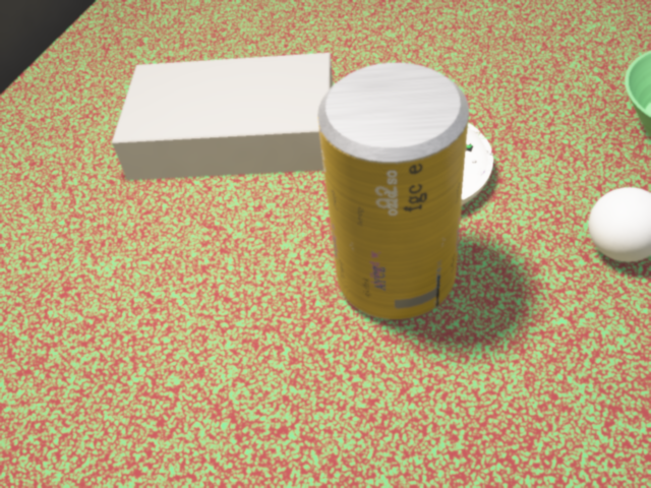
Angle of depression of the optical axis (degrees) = 49°
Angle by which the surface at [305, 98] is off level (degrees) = 0°
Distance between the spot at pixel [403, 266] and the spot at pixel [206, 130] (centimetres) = 17.2 centimeters
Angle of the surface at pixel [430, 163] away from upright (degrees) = 0°
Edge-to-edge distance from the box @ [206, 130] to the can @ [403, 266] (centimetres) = 6.2 centimeters
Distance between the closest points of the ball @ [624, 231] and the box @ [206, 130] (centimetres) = 15.9 centimeters
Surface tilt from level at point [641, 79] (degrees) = 59°
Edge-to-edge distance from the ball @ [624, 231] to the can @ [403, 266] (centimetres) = 7.4 centimeters
